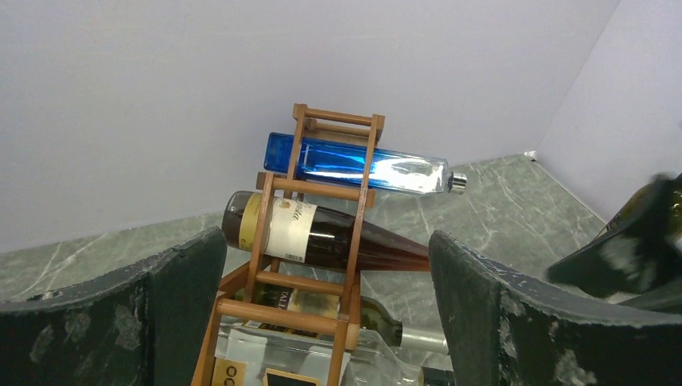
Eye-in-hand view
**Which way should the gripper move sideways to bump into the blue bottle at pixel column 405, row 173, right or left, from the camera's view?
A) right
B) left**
A

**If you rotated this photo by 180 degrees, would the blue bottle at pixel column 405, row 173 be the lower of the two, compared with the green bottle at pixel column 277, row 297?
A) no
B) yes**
B

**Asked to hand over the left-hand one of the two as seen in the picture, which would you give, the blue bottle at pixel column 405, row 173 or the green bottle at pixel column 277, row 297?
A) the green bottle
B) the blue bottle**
A

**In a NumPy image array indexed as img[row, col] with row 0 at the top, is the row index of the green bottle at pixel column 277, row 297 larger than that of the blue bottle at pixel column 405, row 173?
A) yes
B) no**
A

